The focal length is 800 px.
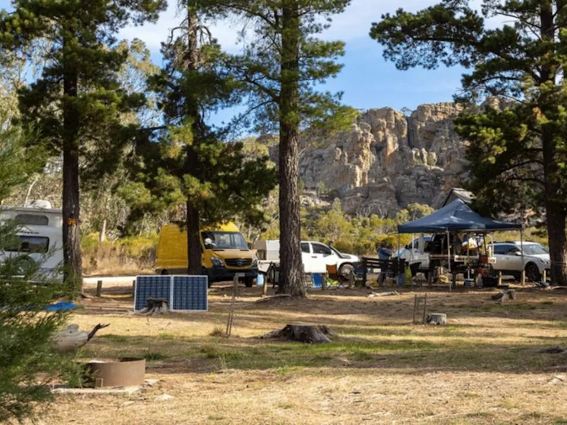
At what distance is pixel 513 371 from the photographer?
7660 millimetres

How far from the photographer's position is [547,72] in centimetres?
2190

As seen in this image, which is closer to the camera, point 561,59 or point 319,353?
point 319,353

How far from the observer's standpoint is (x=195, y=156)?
22.7 meters

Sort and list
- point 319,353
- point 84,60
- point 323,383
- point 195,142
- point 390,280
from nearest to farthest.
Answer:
point 323,383 → point 319,353 → point 84,60 → point 195,142 → point 390,280

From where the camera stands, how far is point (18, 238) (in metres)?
4.15

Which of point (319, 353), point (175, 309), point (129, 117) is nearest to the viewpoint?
point (319, 353)

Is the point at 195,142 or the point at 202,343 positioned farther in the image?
the point at 195,142

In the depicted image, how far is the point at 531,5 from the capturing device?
2197 cm

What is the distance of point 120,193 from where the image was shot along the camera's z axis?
69.6 ft

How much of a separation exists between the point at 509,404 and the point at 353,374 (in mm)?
2126

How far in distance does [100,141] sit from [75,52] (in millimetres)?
2784

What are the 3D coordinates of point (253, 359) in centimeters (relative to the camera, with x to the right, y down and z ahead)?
(-35, 170, 931)

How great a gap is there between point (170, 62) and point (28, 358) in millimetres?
19923

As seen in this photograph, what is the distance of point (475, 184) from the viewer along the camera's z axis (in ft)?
75.2

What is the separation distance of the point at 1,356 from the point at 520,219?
999 inches

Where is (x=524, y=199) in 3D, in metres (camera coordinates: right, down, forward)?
(7.15, -0.39, 23.79)

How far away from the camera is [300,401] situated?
21.3 ft

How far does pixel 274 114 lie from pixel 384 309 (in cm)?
554

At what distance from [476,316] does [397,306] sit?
2.99 m

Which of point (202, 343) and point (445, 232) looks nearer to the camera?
point (202, 343)

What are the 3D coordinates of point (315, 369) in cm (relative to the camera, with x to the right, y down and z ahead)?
(32, 161, 821)

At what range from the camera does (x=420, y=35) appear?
74.6ft
